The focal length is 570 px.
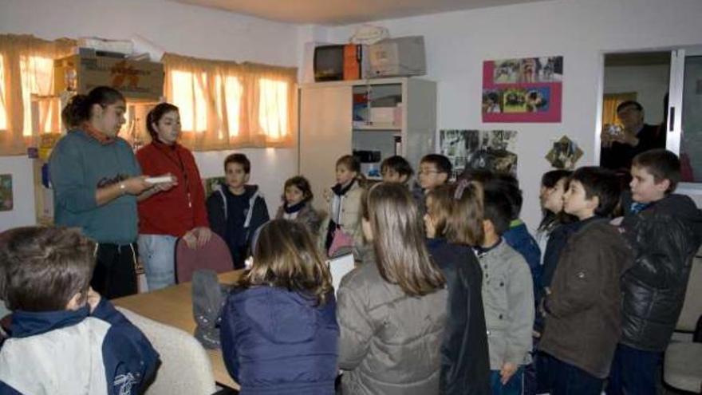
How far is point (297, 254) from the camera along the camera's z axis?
162 centimetres

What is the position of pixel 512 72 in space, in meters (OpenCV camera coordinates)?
(1.34, -1.04, 4.70)

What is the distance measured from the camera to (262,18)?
5316 mm

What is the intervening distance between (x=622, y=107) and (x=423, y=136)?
1.63 m

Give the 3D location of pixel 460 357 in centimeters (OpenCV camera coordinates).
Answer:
(36, 52, 185)

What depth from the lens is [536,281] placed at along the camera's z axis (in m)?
2.67

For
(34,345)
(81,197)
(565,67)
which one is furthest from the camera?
(565,67)

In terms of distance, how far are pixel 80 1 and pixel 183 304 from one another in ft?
9.08

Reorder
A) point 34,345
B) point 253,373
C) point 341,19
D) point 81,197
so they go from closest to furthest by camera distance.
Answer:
point 34,345
point 253,373
point 81,197
point 341,19

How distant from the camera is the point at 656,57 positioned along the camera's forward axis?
6.67 metres

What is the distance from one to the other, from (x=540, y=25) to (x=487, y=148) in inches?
42.3

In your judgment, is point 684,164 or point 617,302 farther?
point 684,164

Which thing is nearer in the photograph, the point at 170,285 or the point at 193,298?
the point at 193,298

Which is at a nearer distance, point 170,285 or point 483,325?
point 483,325

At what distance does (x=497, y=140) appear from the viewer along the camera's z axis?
4.82 m

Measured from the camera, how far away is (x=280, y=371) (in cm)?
153

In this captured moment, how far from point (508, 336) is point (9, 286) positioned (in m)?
1.73

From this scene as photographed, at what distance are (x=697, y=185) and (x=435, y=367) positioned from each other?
331cm

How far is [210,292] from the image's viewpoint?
1.94 metres

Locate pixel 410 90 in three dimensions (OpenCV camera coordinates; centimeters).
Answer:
(50, -90, 479)

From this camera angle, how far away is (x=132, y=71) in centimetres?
374

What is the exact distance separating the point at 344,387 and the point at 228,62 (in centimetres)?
380

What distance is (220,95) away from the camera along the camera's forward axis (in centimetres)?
497
